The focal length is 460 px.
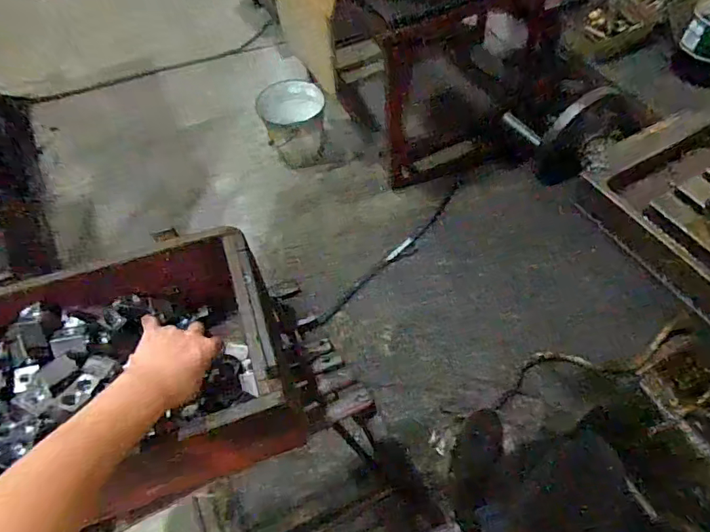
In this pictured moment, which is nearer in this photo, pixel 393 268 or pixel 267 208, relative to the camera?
pixel 393 268

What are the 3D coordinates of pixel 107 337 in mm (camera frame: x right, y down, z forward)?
(-281, 81, 541)

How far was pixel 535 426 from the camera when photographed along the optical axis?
102.9 centimetres

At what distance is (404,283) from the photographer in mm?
1525

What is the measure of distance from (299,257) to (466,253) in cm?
71.4

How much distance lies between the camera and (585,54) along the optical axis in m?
1.442

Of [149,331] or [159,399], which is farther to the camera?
[149,331]

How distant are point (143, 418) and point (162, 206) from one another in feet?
6.068

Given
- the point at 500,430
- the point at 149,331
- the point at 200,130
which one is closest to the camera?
the point at 149,331

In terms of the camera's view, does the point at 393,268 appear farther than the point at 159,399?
Yes

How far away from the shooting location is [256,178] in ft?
6.042

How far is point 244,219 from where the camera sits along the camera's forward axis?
1892 millimetres

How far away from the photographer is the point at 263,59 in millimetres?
2106

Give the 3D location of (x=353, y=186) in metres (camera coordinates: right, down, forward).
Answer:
(-0.006, -0.314, 1.823)

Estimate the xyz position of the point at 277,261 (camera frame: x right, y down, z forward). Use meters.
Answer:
(-0.308, -0.017, 1.872)

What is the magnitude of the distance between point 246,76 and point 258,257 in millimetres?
806

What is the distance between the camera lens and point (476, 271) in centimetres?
145.3

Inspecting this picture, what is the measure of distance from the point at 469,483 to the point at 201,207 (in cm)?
151.8

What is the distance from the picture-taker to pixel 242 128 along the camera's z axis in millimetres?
1968

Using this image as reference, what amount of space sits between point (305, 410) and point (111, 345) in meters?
0.245

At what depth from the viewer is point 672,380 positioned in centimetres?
58.6

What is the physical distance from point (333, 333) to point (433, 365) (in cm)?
34.0

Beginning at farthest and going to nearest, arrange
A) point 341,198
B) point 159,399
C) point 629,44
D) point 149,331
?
point 341,198 > point 629,44 > point 149,331 > point 159,399
